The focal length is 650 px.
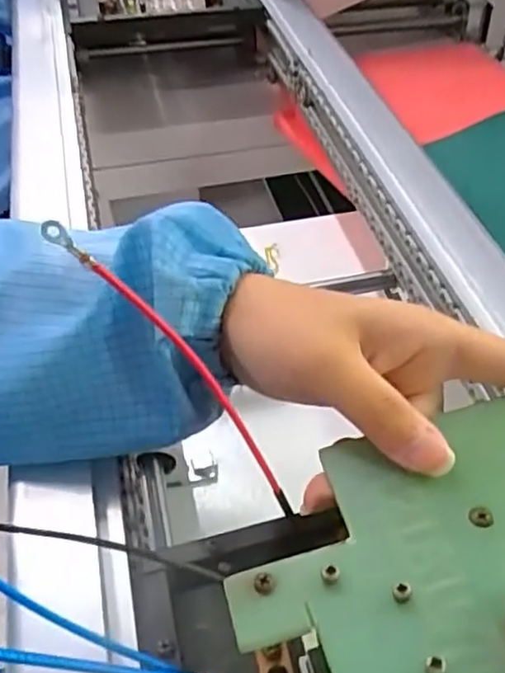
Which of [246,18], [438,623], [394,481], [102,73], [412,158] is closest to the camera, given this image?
[438,623]

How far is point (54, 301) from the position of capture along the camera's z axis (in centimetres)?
28.9

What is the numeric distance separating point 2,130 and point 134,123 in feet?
0.874

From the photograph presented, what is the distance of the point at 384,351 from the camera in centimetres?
23.2

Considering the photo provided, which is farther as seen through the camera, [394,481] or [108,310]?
[108,310]

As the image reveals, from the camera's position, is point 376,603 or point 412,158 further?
point 412,158

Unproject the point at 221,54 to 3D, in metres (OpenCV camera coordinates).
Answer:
(-0.033, -0.359, 0.853)

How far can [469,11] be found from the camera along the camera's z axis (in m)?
0.887

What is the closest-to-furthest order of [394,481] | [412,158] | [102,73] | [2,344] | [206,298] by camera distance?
[394,481], [206,298], [2,344], [412,158], [102,73]

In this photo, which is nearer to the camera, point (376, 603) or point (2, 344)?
point (376, 603)

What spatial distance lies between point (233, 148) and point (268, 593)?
670 mm

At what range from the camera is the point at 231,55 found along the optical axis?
0.852 meters

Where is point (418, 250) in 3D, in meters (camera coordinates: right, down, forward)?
(0.113, -0.057, 0.425)

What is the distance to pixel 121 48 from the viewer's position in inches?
31.82

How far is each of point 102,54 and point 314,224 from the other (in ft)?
1.225

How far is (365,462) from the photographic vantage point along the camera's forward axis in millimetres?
224

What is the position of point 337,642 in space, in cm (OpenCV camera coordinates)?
(2.5, 8.8, 18.0)

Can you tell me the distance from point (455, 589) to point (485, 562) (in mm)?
14

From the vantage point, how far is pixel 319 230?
63.6 cm

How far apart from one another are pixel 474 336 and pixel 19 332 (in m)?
0.187

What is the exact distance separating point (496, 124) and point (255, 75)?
0.408m

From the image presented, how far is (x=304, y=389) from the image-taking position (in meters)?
0.234

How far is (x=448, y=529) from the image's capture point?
0.655 ft
